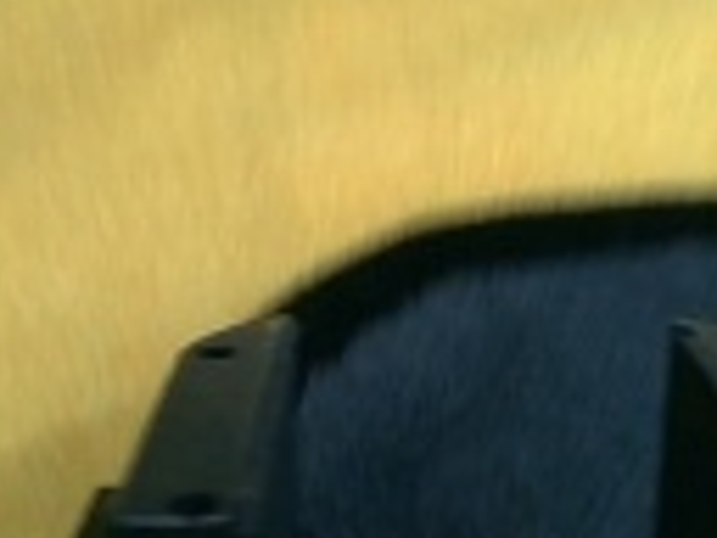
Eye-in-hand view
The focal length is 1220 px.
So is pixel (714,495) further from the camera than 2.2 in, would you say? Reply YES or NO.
YES

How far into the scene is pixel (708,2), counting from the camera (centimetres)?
approx. 19.4 cm

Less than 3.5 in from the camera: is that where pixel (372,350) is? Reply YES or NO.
NO

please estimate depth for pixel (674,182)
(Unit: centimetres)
approx. 17.1 cm

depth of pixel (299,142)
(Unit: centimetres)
approx. 16.1 cm

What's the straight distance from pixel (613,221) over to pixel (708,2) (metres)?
approx. 0.050 m

